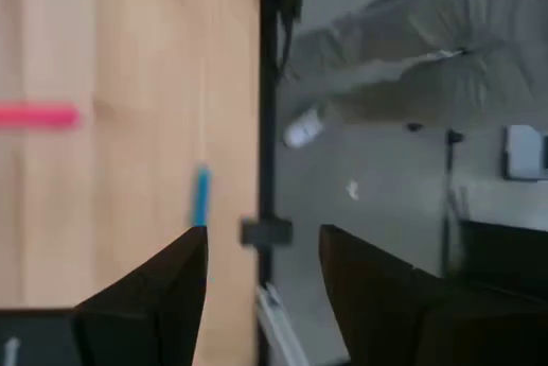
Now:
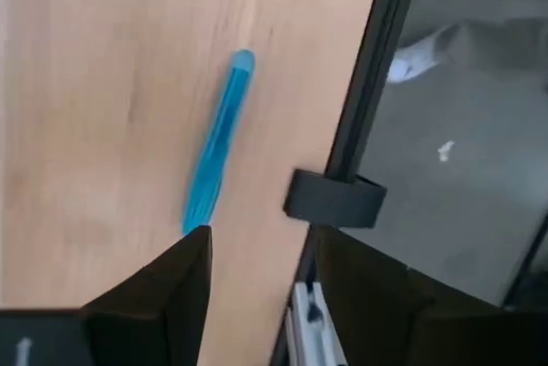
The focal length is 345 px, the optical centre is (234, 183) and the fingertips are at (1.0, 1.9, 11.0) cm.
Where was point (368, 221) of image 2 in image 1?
[287, 240]
